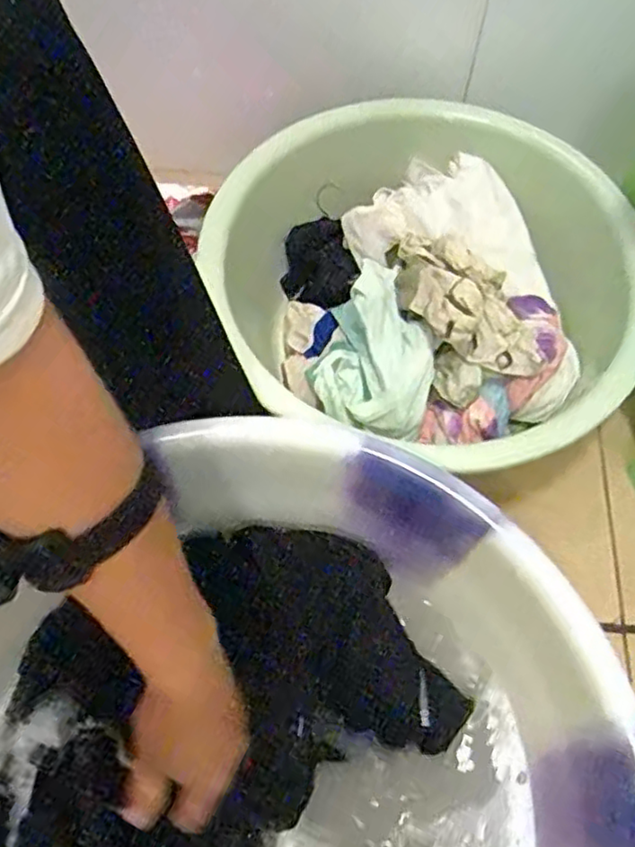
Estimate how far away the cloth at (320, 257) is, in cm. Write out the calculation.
Edge pixels: (323, 216), (323, 310)
Actual size ~ 9.6 cm
Apparent size = 310 - 216 = 94 px
Focal length ~ 670 px
Distance from the camera = focal length * actual size / apparent size = 670 * 9.6 / 94 = 68.4 cm
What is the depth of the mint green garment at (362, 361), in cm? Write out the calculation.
Edge pixels: (395, 272), (336, 419)
Actual size ~ 13.9 cm
Apparent size = sqrt((395 - 336)**2 + (419 - 272)**2) = 158 px
Distance from the camera = focal length * actual size / apparent size = 670 * 13.9 / 158 = 58.9 cm
